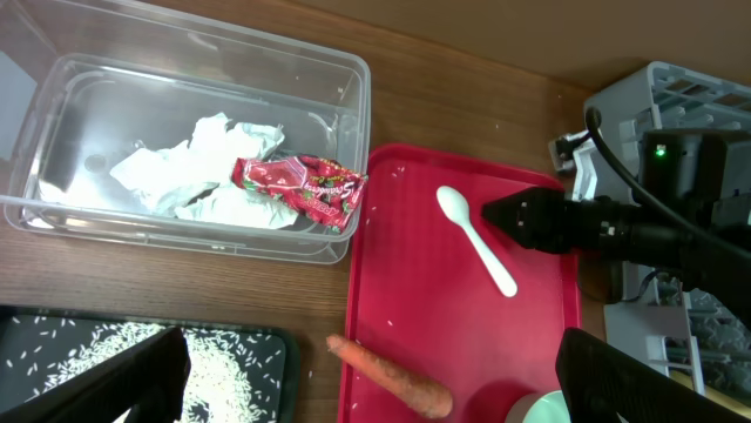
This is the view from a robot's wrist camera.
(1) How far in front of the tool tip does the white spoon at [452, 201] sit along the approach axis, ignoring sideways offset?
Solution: ~36.1 centimeters.
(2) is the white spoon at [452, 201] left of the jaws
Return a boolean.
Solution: False
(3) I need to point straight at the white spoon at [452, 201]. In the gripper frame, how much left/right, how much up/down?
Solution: 9.5 centimeters right, 12.4 centimeters down.
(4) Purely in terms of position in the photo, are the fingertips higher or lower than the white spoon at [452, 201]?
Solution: Lower.
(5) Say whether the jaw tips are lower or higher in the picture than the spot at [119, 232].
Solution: Lower.
